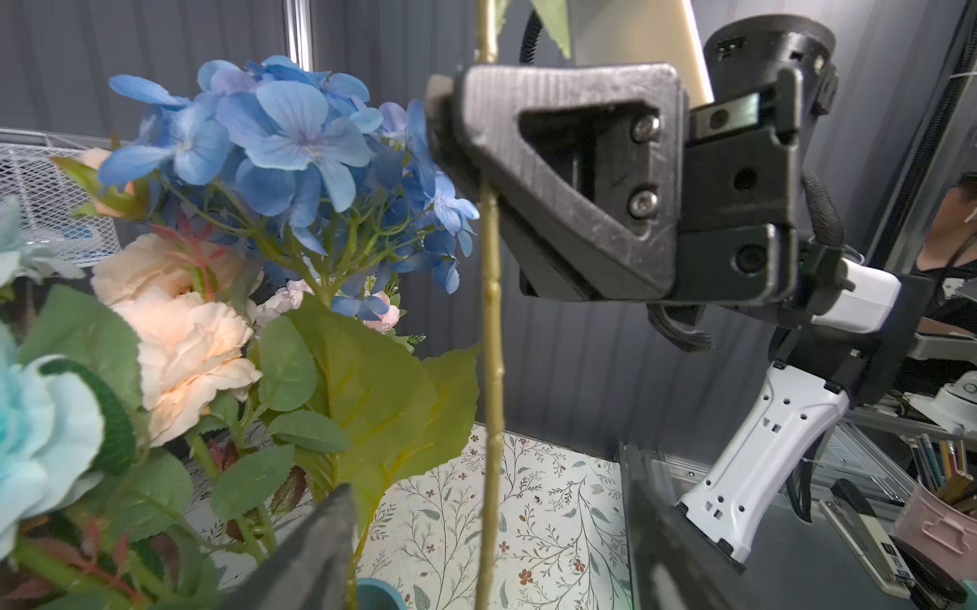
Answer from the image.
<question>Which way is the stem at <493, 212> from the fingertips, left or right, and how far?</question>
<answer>2 mm right</answer>
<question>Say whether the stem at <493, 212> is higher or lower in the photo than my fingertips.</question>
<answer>higher</answer>
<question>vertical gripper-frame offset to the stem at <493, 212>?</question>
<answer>68 mm up</answer>
